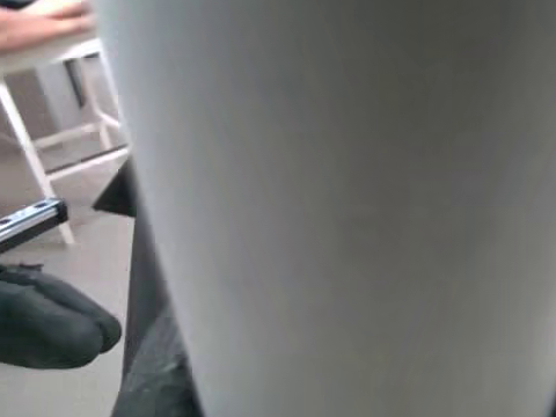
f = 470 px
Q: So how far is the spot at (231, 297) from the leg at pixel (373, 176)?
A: 0.023 m
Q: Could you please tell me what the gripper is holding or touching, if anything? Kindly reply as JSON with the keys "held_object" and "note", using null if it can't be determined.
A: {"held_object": null, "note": "A plain grey surface blocks most of the view, so no grasp can be confirmed."}
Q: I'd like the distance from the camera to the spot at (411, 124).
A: 0.042 m
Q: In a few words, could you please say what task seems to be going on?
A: Unclear; the view is mostly blocked
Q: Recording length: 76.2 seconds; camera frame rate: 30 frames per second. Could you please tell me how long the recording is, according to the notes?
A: The recording is 76.2 seconds long.
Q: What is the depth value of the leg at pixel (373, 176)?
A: 0.045 m
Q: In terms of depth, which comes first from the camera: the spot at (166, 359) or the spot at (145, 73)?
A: the spot at (145, 73)
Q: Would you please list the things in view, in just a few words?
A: Grey surface, white-legged furniture, silver-and-black bar, dark rounded shapes, bare skin, floor
